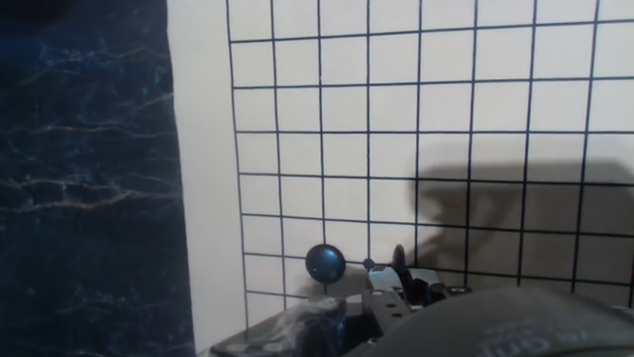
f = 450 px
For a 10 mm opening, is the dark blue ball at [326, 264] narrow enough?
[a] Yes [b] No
b
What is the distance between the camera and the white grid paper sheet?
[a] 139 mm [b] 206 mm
b
